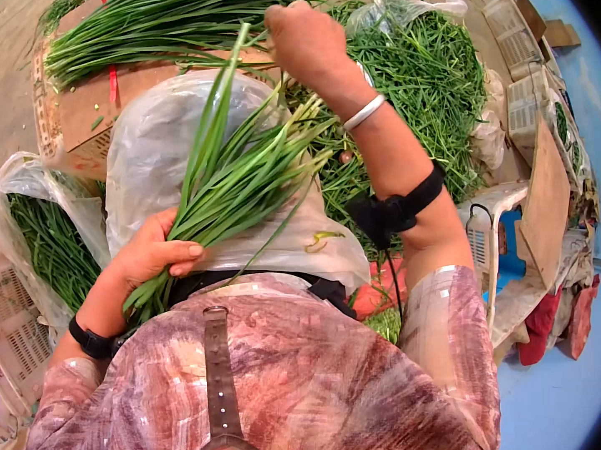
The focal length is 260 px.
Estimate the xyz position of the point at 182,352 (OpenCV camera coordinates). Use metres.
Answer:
(-0.092, 0.105, 0.174)

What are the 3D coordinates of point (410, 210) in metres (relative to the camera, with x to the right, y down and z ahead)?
(0.108, -0.014, 0.233)

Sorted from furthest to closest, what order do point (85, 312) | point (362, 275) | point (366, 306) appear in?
point (366, 306) > point (362, 275) > point (85, 312)

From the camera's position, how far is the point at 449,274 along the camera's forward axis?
0.649ft

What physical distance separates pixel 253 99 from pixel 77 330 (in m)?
0.380

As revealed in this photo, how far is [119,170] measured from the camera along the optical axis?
270 mm

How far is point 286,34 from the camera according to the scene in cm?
18.5

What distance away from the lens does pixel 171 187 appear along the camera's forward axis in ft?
0.977

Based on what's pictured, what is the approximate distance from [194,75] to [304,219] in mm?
262

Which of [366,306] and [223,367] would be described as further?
[366,306]

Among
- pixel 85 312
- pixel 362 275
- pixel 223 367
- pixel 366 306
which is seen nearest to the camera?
pixel 223 367

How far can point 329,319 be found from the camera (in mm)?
210

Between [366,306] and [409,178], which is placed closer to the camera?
[409,178]

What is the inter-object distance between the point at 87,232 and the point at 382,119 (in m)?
0.573

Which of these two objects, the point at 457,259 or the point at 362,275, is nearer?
the point at 457,259

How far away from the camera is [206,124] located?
257 mm

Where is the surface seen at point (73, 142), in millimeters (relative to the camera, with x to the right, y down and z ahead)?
(-391, -154, 301)

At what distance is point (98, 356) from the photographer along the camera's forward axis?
216 mm

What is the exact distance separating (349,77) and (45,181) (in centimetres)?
61.5

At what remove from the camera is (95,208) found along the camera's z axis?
17.50 inches

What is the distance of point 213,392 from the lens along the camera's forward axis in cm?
14.6

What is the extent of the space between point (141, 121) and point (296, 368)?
1.083 ft

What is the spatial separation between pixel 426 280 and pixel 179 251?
0.813 ft
